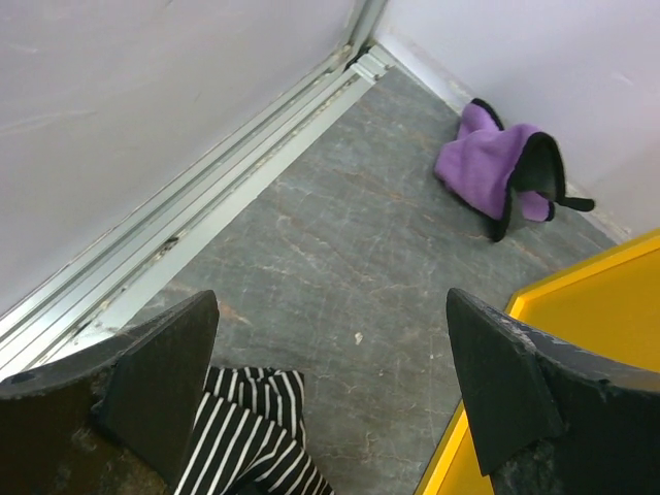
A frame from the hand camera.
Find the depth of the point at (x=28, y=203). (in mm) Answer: Around 245mm
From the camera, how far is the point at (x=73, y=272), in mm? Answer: Around 313mm
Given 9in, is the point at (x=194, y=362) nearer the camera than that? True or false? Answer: True
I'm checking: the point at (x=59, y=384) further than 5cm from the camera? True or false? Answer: True
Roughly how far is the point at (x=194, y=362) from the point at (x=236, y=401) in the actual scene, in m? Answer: Around 0.158m
